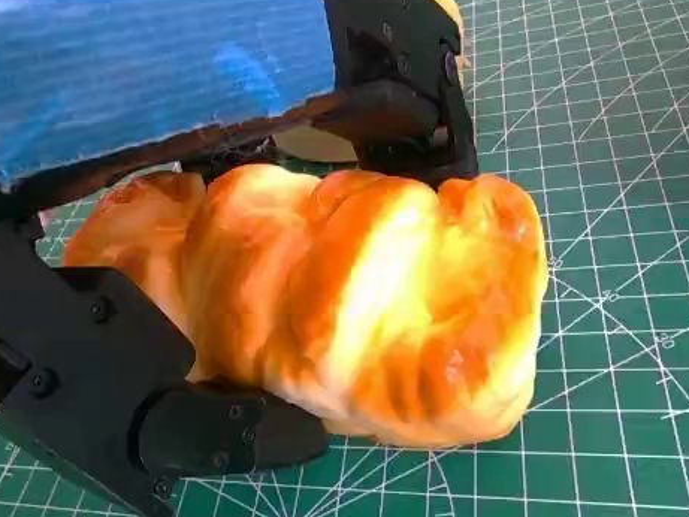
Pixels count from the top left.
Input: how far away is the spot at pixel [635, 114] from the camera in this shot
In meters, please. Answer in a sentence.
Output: In this image, the depth of the spot at pixel [635, 114] is roughly 0.183 m.
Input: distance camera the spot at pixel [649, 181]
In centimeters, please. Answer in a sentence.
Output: Relative to the camera, the spot at pixel [649, 181] sits at a depth of 16.4 cm.
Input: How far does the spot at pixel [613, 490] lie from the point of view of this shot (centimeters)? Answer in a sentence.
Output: From where the picture was taken, the spot at pixel [613, 490] is about 11.6 cm away.
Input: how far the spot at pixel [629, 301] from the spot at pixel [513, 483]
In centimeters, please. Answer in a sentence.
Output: Measured in 3D, the distance from the spot at pixel [629, 301] to the spot at pixel [513, 483] is 5.3 cm.
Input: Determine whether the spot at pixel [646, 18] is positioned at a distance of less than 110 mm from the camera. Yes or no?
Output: no
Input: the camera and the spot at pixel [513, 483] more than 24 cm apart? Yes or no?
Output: no
